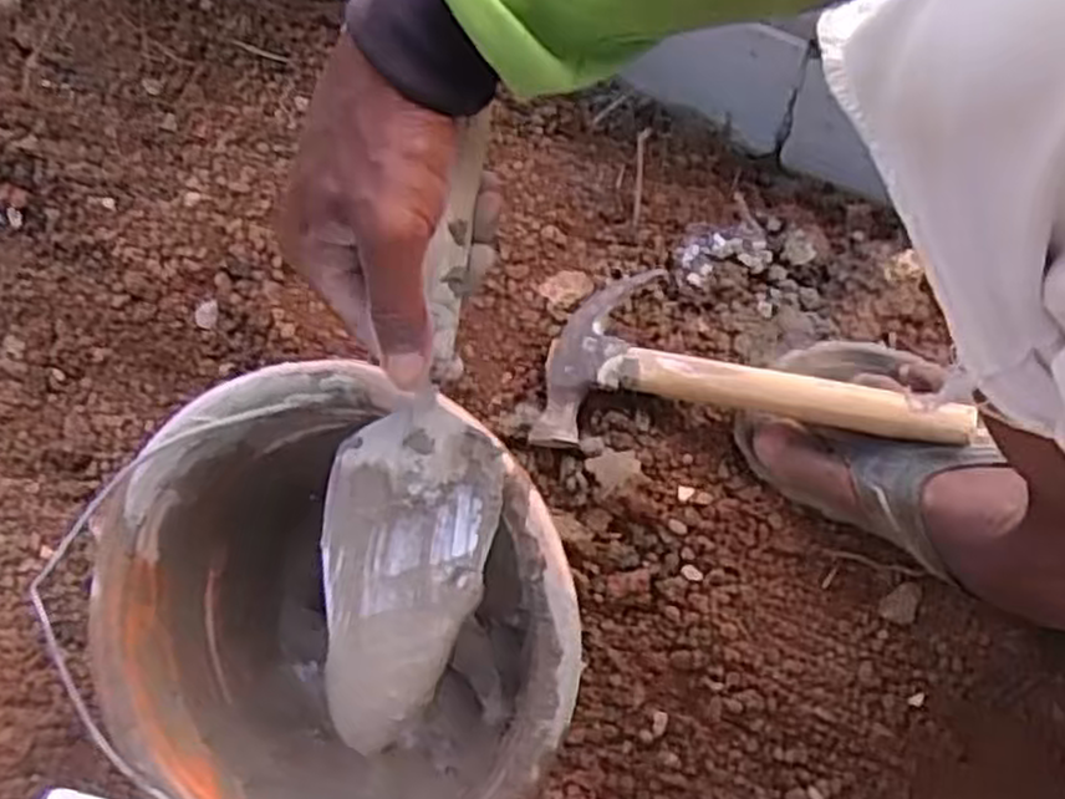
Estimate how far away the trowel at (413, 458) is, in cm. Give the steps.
Edge pixels: (478, 112), (372, 752)
Physical size parallel to the image plane ≈ 27.9 cm
Size in the image = √((478 - 372)² + (752 - 112)²) = 649 px
Focal length ≈ 960 px
Depth = focal length · physical size / size in the image = 960 · 27.9 / 649 = 41.3 cm
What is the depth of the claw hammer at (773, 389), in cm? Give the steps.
Edge pixels: (535, 418), (977, 415)
Physical size parallel to the image plane ≈ 26.8 cm
Size in the image = √((977 - 535)² + (418 - 415)²) = 442 px
Depth = focal length · physical size / size in the image = 960 · 26.8 / 442 = 58.2 cm
